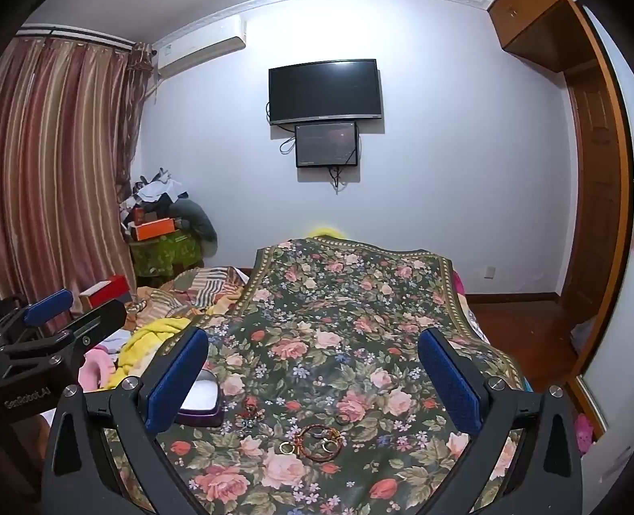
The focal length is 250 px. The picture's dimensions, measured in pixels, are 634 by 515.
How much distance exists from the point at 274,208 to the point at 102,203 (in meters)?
1.385

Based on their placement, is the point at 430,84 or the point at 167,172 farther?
the point at 167,172

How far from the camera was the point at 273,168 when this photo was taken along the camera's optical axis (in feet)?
5.389

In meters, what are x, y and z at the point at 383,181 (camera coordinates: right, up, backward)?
(0.435, 0.498, -1.540)

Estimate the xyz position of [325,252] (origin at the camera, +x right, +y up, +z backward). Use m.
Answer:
(0.032, 0.020, -0.970)

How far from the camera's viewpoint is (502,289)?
1587 millimetres

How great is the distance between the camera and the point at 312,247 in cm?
97.0

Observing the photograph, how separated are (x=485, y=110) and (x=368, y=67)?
87.6 centimetres

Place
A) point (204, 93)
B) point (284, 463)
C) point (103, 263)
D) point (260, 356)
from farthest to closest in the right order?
point (204, 93) → point (103, 263) → point (260, 356) → point (284, 463)

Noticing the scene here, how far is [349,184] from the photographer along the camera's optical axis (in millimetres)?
1588

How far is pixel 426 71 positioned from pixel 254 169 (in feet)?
4.689

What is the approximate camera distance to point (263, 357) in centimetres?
41.6

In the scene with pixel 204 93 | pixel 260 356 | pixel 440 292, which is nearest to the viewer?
pixel 260 356

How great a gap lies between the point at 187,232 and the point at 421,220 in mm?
1686

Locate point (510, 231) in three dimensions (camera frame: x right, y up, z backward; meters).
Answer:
(1.452, 0.201, -1.443)

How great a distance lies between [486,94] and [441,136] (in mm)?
568

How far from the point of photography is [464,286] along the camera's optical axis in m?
1.652

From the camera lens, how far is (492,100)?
1181 millimetres

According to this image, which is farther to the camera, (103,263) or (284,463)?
(103,263)

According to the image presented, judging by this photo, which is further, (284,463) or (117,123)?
(117,123)

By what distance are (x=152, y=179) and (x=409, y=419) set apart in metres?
2.354

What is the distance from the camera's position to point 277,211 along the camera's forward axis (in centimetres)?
173.6

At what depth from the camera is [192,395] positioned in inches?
11.62
